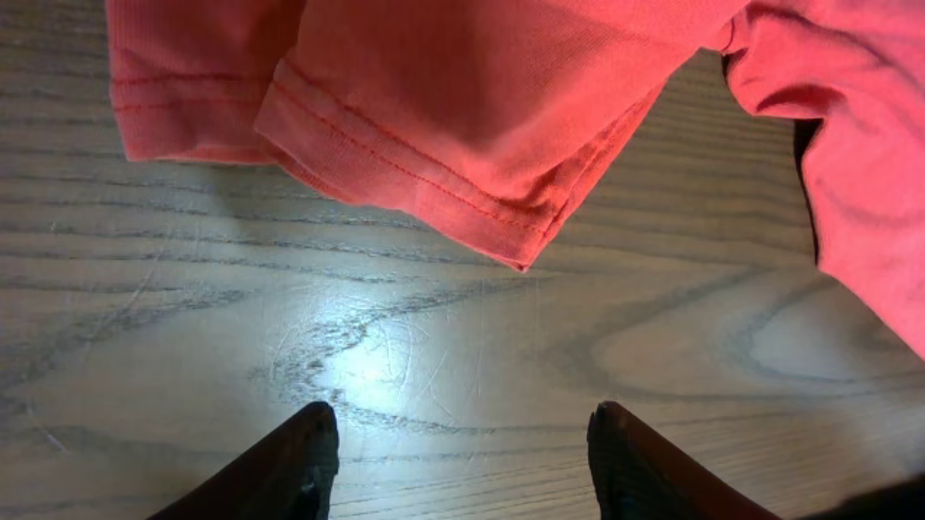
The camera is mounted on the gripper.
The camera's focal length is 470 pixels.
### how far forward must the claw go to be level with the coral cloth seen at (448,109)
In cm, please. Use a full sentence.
Along the tool axis, the coral cloth seen at (448,109) sits beyond the tool tip by 5.6 cm.

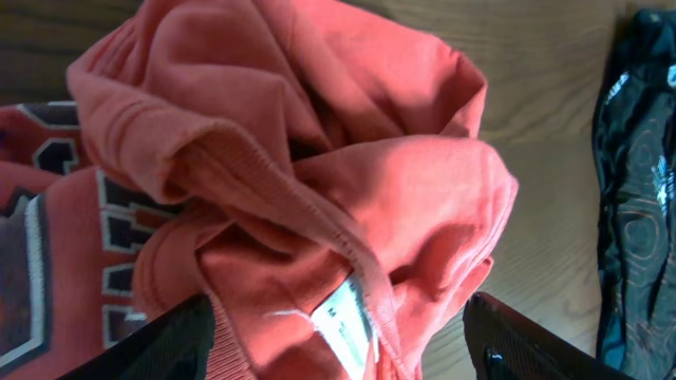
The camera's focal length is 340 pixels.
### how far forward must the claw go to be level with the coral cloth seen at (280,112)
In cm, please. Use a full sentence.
Along the tool axis, the coral cloth seen at (280,112) sits beyond the tool tip by 3.6 cm.

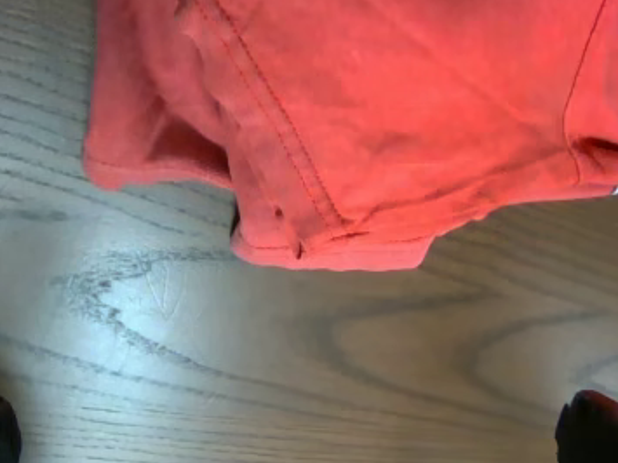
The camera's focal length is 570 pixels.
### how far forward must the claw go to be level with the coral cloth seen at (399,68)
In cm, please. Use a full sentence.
Along the tool axis, the coral cloth seen at (399,68) sits beyond the tool tip by 12.7 cm.

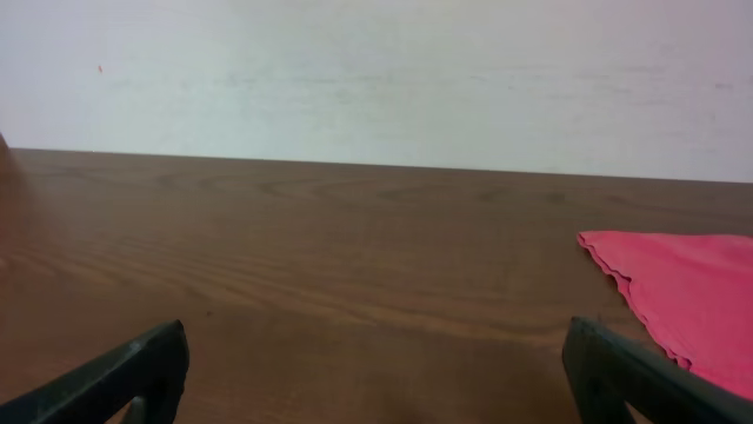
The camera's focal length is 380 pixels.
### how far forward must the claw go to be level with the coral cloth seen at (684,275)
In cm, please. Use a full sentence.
Along the tool axis, the coral cloth seen at (684,275) sits beyond the tool tip by 23.7 cm.

